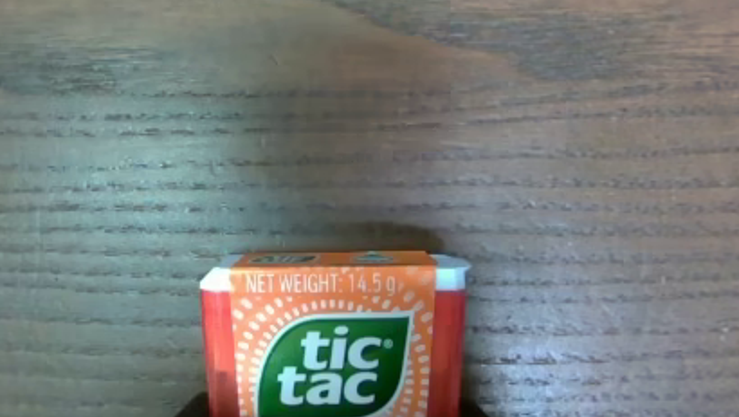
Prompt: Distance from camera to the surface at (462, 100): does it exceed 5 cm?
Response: Yes

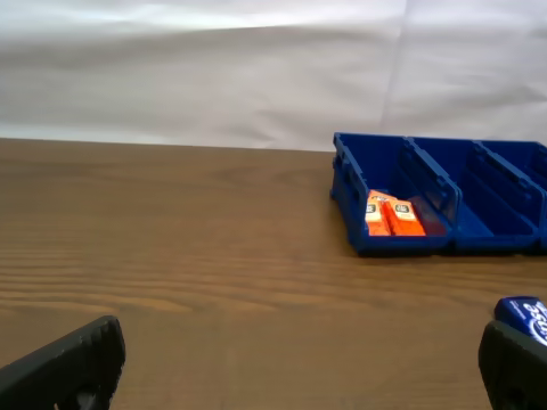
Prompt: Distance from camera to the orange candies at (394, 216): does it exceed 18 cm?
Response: Yes

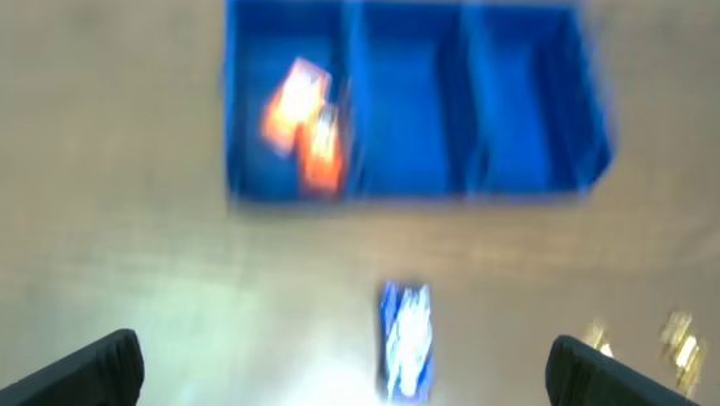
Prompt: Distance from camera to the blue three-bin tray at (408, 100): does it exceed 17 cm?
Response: Yes

